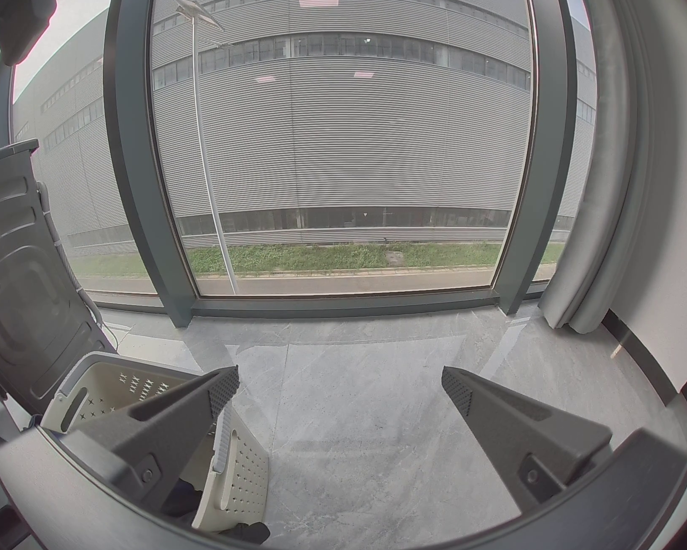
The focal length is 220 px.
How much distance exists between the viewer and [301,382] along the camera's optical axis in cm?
65.9

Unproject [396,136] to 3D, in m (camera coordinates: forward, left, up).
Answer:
(0.625, -0.179, 0.447)

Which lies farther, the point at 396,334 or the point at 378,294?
the point at 378,294

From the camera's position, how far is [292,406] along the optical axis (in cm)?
58.7

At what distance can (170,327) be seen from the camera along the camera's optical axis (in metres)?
0.805

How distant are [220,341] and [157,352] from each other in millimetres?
282

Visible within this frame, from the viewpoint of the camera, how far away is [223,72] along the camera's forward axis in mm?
461

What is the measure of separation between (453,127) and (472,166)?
16.2 cm

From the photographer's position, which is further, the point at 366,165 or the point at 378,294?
the point at 378,294

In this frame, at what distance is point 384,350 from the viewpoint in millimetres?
768

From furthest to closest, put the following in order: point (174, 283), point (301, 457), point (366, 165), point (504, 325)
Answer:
point (504, 325)
point (174, 283)
point (366, 165)
point (301, 457)

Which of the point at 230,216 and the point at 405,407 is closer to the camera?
the point at 405,407

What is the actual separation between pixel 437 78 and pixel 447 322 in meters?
0.914

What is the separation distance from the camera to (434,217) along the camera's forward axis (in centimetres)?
78.9

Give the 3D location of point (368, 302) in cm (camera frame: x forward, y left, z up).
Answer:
(92.2, -10.7, -11.7)

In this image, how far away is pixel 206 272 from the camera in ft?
2.799

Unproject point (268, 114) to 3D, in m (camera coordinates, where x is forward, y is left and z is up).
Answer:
(0.557, 0.233, 0.501)

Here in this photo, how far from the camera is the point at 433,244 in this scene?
33.62 inches

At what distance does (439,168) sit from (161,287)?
1130mm

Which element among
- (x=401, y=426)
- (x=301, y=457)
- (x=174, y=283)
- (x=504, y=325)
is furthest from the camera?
(x=504, y=325)

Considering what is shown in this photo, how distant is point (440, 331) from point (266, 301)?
733 millimetres

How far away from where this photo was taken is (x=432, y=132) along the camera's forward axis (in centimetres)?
62.0

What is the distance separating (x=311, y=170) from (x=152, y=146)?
59.7 centimetres
